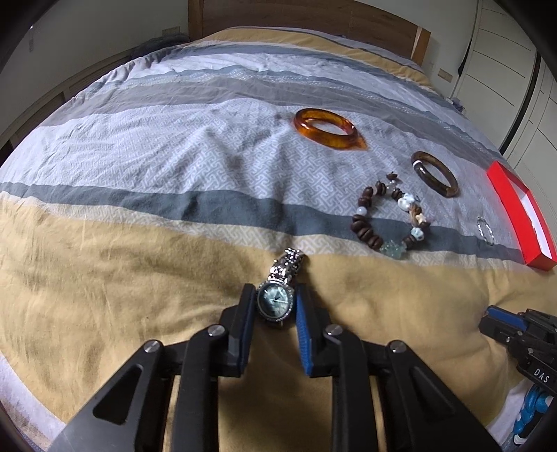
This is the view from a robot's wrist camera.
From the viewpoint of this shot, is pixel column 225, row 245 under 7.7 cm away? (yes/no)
no
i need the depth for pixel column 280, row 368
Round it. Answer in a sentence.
The distance between the camera and pixel column 280, row 368 comes out to 9 cm.
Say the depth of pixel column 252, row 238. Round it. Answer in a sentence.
In camera coordinates, pixel column 252, row 238 has a depth of 13 cm.
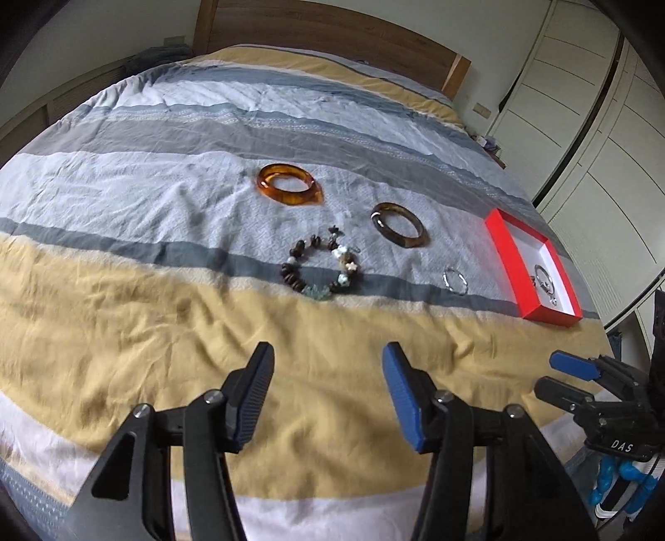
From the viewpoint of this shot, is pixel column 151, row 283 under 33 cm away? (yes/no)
yes
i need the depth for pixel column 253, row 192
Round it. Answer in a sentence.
The distance between the camera and pixel column 253, row 192 comes out to 27 cm.
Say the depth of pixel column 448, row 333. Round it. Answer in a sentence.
In camera coordinates, pixel column 448, row 333 has a depth of 24 cm.
